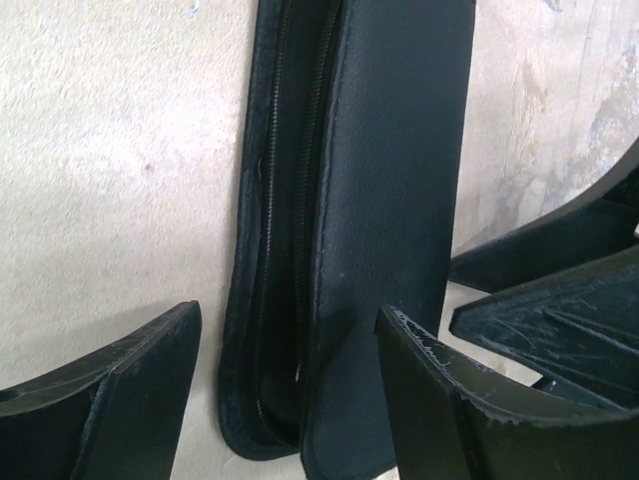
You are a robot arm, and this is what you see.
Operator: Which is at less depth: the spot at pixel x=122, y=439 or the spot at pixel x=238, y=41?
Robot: The closer one is the spot at pixel x=122, y=439.
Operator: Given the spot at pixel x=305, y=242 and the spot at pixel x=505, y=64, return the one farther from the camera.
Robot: The spot at pixel x=505, y=64 lies farther out.
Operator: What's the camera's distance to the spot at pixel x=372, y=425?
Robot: That's 17 centimetres.
